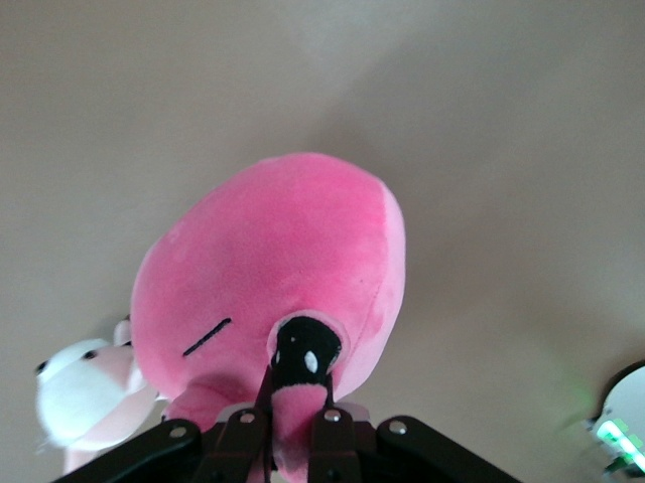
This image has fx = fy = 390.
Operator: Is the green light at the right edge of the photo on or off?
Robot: It is on.
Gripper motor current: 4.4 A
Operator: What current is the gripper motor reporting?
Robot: 4.4 A
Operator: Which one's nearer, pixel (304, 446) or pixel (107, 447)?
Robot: pixel (304, 446)
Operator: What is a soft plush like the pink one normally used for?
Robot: It is normally used for cuddling, playing with or decoration.
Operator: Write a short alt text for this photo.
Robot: A pink plush toy and a white plush toy seen from below, behind a black gripper, against a plain pale background.
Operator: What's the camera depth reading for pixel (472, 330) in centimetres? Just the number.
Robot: 52.7
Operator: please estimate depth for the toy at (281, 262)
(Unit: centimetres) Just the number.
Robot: 18.5
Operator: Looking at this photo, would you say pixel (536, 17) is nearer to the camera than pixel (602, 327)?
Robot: yes
